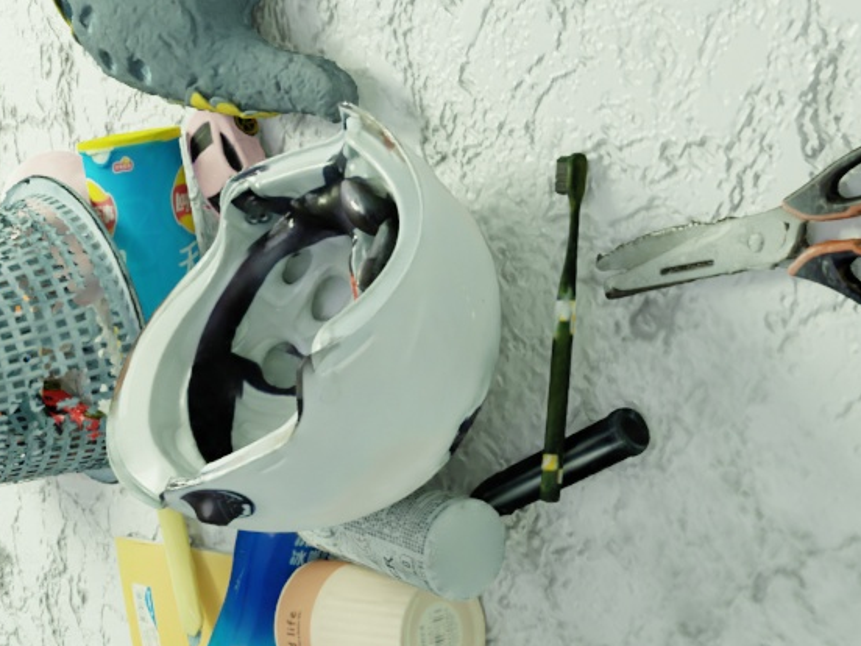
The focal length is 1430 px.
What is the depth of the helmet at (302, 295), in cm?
80.4
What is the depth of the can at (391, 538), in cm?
84.4
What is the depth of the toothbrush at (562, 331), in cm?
75.9
